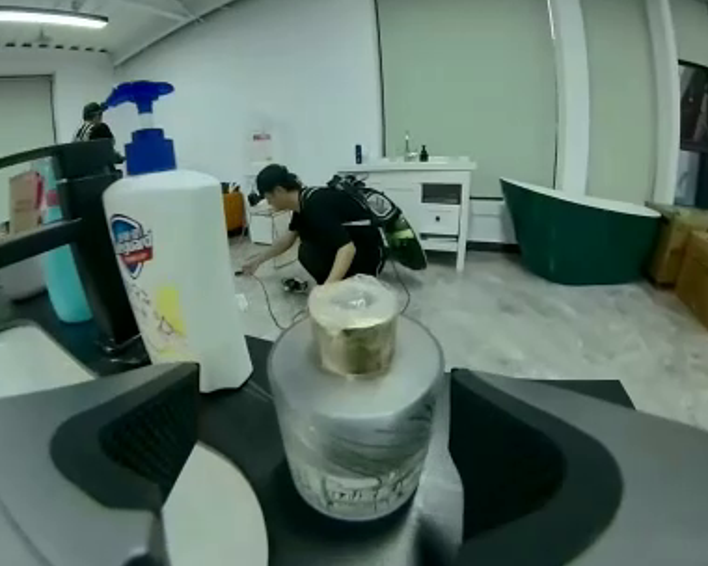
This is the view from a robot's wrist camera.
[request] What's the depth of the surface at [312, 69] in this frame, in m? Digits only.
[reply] 2.2
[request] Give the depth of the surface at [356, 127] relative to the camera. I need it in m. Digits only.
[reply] 2.4
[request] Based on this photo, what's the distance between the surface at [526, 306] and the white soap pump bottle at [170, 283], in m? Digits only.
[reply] 1.9
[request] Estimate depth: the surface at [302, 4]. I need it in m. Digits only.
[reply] 1.9
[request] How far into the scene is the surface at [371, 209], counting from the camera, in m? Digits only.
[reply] 1.5
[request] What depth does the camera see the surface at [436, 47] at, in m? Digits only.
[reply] 1.9
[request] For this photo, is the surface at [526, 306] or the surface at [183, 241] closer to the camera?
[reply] surface at [183, 241]
